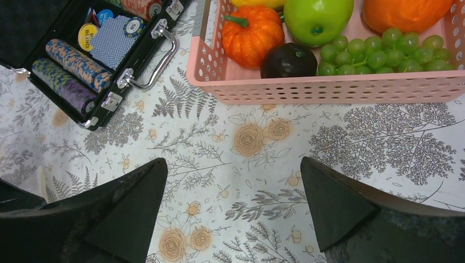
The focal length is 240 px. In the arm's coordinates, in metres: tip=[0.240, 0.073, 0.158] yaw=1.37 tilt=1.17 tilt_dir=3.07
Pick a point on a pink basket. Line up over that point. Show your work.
Pink basket: pixel (234, 84)
Spot straight below the gripper: (274, 181)
Error right in the image ≈ -0.022 m
Error up in the image ≈ 0.094 m
Image right, in the arm's axes = (cos(yaw), sin(yaw)) = (cos(1.37), sin(1.37)) = (0.199, 0.980)
Image up, in the arm's axes = (-sin(yaw), cos(yaw)) = (-0.980, 0.199)
Move = error right × image right + error up × image up = -0.022 × (0.199, 0.980) + 0.094 × (-0.980, 0.199) = (-0.096, -0.003) m
Goal = tip + move = (0.240, 0.073) + (-0.096, -0.003) = (0.144, 0.070) m
Distance to move = √((-0.096)² + (-0.003)²) = 0.096 m
Lined up before the move (within 0.02 m)? 0.096 ≥ 0.02, so no
